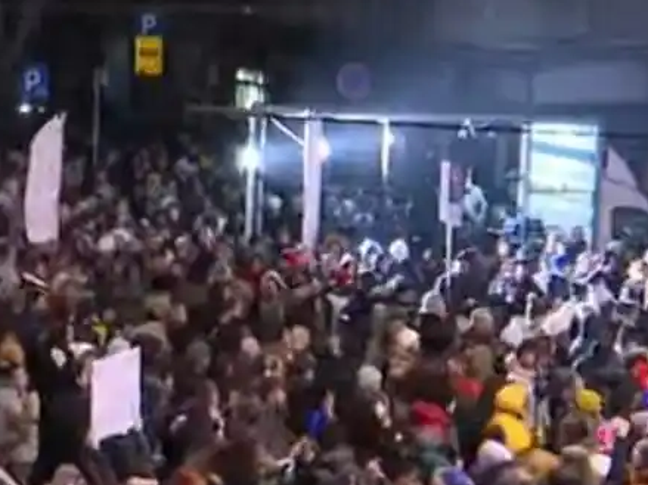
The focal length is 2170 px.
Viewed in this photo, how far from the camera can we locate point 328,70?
32299 mm

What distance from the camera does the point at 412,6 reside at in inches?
1203

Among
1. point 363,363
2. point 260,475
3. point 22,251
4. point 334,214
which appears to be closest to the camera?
point 260,475

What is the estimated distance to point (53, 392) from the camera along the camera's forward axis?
1300 centimetres

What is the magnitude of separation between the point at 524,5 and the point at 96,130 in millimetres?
6019

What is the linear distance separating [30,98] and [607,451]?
22261 mm

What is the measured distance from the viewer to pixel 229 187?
26.1 m

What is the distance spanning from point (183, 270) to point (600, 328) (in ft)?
10.3

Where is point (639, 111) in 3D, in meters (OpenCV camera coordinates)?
(4.18, -1.74, 29.25)

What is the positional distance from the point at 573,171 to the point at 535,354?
454 inches

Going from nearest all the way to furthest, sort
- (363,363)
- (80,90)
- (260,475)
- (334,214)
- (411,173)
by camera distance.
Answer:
(260,475) < (363,363) < (334,214) < (411,173) < (80,90)

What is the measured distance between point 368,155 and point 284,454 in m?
17.4

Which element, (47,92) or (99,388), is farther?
(47,92)

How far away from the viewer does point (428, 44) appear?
30502mm

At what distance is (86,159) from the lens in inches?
1068

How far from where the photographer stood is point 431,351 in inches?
515

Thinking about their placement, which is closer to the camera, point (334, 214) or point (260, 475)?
point (260, 475)

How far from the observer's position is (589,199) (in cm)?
2427

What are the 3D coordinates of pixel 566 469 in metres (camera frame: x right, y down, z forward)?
(1.10, 1.04, 10.03)

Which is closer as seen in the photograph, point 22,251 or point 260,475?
point 260,475

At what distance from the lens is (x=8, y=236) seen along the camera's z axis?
19.4 metres

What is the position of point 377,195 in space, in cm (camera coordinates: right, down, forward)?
(62, -56, 2572)

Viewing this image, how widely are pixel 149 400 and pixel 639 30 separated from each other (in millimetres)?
17849
